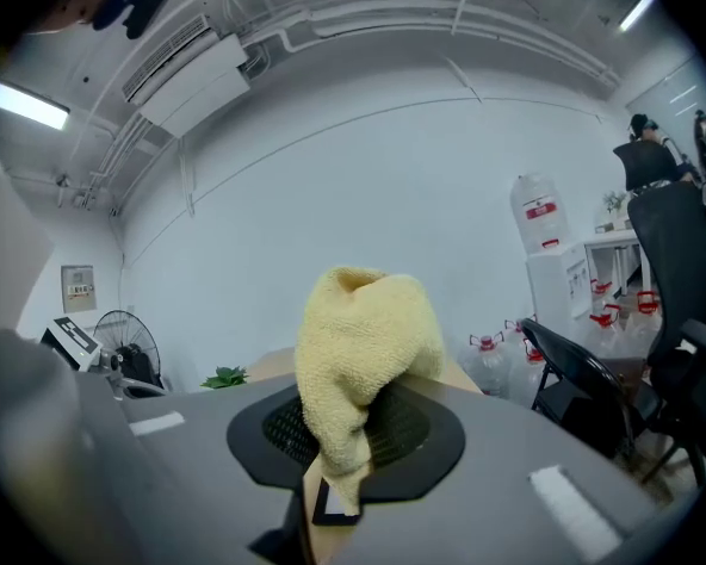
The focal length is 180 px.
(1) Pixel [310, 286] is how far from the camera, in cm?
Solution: 110.0
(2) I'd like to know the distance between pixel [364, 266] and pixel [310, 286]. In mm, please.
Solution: 355
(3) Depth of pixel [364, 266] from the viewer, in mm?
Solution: 1058
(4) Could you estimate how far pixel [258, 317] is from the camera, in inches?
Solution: 45.3
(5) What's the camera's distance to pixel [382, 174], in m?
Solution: 1.022
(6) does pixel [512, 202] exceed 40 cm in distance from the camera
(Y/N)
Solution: Y
